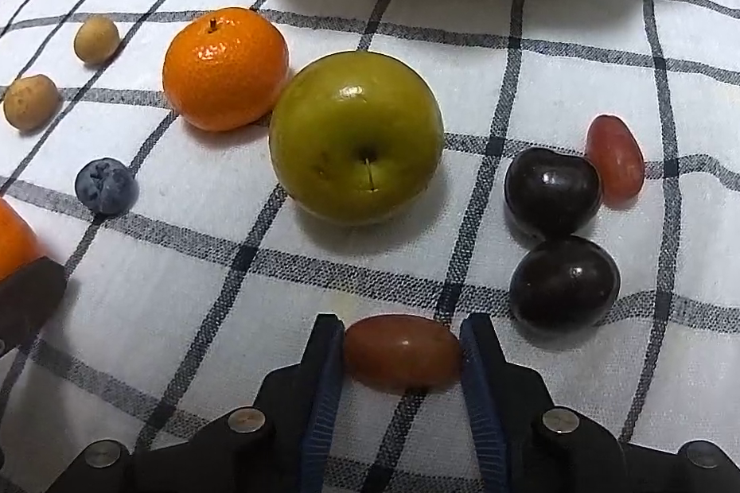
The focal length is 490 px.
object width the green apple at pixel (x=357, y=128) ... 4.5 centimeters
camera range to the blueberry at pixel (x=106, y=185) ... 14.5 centimeters
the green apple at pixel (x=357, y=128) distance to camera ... 11.8 centimeters
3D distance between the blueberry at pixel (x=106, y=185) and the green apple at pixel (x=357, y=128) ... 9.4 centimeters
